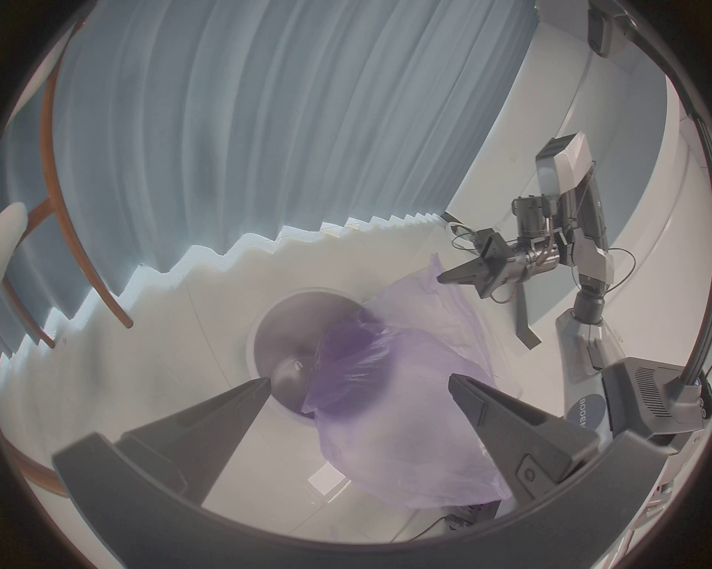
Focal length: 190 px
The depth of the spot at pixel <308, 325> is 39 cm.
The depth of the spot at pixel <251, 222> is 65 cm.
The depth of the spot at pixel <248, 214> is 62 cm.
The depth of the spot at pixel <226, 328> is 45 cm.
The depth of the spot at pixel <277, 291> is 59 cm.
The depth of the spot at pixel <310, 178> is 68 cm.
